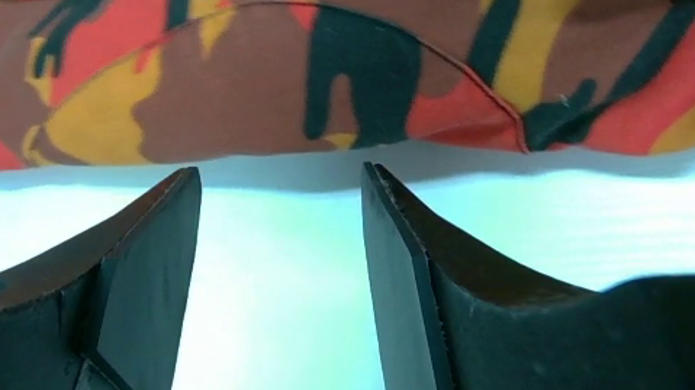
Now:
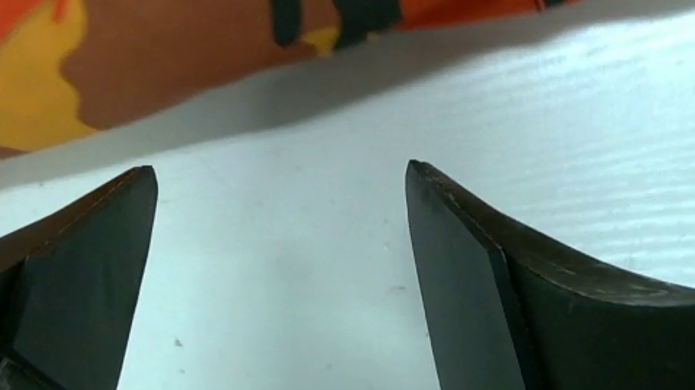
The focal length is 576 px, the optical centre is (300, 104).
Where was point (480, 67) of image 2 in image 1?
[471, 184]
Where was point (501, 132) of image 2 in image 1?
hidden
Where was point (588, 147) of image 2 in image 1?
hidden
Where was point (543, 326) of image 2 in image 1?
on the gripper
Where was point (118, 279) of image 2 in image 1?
on the gripper
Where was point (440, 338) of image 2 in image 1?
on the gripper
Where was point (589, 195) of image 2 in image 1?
hidden
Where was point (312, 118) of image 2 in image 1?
[327, 191]
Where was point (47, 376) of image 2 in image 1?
on the gripper
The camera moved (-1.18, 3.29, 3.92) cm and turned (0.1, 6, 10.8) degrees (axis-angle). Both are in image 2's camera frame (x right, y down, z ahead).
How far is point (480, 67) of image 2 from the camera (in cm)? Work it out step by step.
Match in image 1: (471, 184)
Lens distortion: small
Corrected for the turn = (471, 184) rotated by (-0.1, -6, -10.8) degrees = (419, 156)
Disparity in y = 156 - 67 = 89 px
Pixels from centre = 156 - 104 = 52 px
Depth = (focal length · move down - pixels from centre · move ahead) / disparity = (576 · 3.29 - 52 · 3.92) / 89 = (1895.04 - 203.84) / 89 = 1691.2 / 89 = 19.0 cm
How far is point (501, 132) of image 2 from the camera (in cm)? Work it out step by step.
Match in image 1: hidden, so can't triangulate
Estimated depth ≈ 18.2 cm
